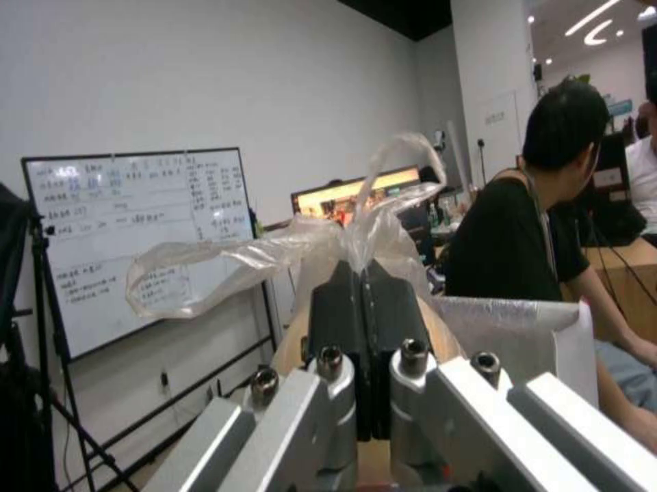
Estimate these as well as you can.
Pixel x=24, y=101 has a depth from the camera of 1.88 m.
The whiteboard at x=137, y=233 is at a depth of 2.14 m.
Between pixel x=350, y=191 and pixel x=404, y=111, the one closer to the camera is pixel x=350, y=191.
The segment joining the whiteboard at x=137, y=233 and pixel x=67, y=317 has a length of 0.52 m.
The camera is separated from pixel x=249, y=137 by 3.08 m.
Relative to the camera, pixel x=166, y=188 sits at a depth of 2.31 m.
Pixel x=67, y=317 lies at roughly 1.84 m from the camera.
